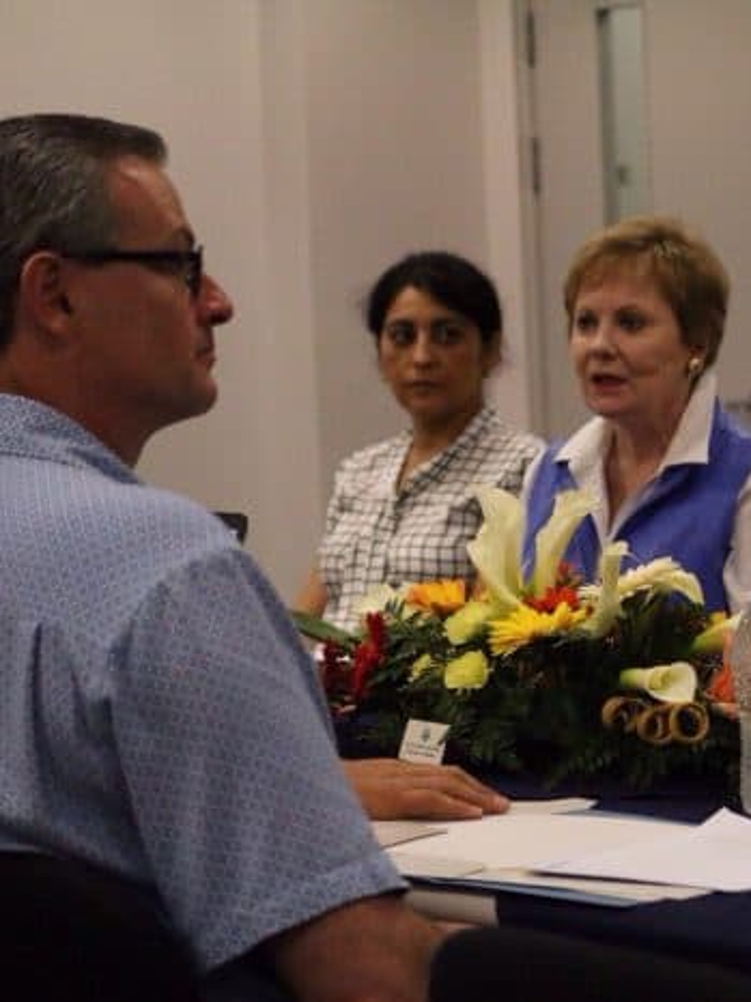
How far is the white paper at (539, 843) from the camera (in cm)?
220.1
